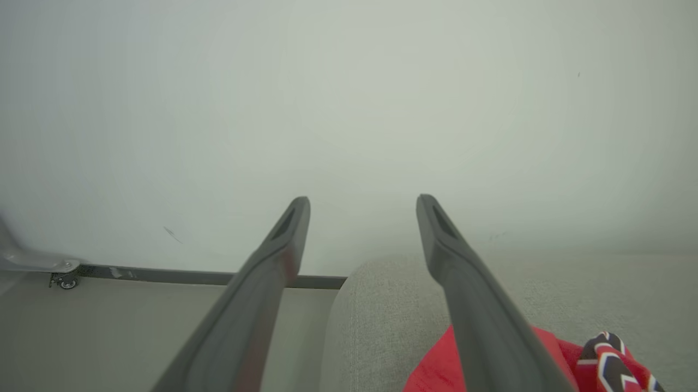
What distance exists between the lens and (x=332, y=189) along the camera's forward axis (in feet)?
2.035

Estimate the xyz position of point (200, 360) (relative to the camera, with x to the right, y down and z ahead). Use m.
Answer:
(-0.032, 0.030, 0.057)

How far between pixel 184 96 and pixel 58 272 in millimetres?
630

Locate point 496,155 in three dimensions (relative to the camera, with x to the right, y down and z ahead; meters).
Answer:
(0.302, -0.129, 0.562)

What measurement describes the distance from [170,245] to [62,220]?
280mm

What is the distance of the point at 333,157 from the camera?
57.9 centimetres

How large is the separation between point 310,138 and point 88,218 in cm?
62.6

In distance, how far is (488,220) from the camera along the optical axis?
2.148ft

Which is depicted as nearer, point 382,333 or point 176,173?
point 382,333

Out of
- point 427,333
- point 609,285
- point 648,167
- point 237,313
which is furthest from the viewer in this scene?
point 648,167

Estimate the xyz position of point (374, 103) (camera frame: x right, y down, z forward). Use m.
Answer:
(0.044, -0.219, 0.515)

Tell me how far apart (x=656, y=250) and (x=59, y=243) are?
5.321ft

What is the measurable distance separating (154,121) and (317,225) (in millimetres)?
407

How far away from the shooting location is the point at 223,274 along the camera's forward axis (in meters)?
0.771

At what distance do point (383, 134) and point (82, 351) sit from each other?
2.745ft

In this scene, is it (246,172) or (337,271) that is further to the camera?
(337,271)

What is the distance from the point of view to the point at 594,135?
1.738 feet

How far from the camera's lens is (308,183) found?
615 mm

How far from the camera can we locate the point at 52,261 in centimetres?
71.0

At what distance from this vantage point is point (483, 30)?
440mm

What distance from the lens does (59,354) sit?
0.580 m

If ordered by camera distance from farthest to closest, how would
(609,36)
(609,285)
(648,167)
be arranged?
(648,167)
(609,36)
(609,285)

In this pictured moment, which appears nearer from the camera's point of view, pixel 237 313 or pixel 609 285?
pixel 237 313
